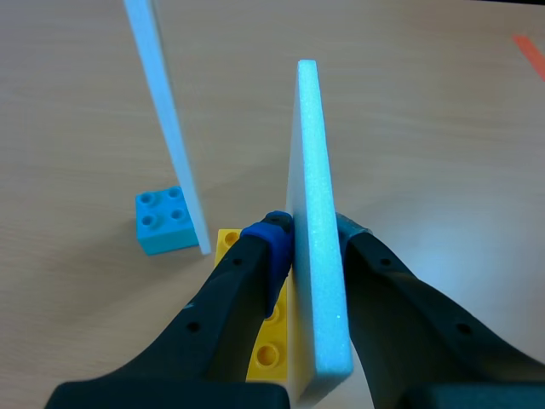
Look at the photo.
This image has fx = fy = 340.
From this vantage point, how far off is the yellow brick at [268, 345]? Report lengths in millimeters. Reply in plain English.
133 millimeters, roughly.
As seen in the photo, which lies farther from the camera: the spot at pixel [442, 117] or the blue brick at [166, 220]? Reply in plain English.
The spot at pixel [442, 117] is farther.
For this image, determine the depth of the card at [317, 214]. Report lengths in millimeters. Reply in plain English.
85 millimeters from the camera.
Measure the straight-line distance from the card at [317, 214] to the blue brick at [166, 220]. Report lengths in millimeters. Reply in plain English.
It comes to 124 millimeters.
